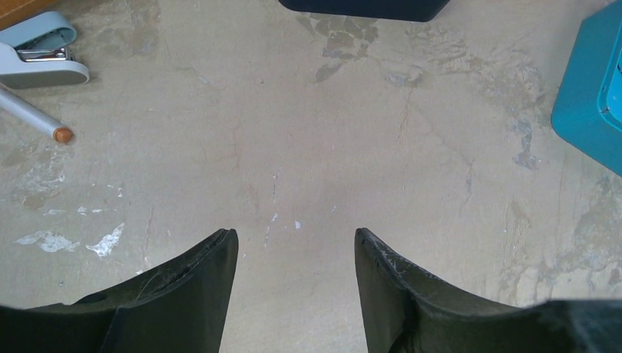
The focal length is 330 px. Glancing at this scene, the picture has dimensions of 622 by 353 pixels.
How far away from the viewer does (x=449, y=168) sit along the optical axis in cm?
34.3

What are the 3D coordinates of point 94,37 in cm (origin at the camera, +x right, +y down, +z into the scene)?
(-18.8, -12.0, 28.4)

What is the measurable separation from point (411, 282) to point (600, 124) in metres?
0.384

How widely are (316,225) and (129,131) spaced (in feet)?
0.594

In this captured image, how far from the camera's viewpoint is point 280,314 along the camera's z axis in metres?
0.283

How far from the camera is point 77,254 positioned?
0.839ft

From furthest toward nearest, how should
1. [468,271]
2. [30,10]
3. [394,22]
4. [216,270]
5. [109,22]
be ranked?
[394,22]
[468,271]
[109,22]
[30,10]
[216,270]

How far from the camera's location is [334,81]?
32.9 cm

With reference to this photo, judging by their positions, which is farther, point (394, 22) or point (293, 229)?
point (394, 22)

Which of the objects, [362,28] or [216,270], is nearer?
[216,270]

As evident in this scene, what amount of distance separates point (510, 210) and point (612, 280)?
0.495 ft

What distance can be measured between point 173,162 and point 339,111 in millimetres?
161

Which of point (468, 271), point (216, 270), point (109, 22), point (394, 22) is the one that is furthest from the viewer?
point (394, 22)

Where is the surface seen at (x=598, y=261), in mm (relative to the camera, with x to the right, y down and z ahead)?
(325, 96, 367)

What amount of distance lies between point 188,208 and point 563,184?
1.327 feet

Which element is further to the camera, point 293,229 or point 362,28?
point 362,28

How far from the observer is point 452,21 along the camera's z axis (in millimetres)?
374

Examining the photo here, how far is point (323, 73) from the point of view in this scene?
1.074 feet

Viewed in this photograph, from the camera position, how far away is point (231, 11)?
1.037 feet

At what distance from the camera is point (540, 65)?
393 millimetres

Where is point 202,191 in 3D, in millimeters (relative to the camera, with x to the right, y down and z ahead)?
(-94, 13, 284)

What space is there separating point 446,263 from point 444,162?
0.335ft

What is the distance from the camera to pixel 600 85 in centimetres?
33.9
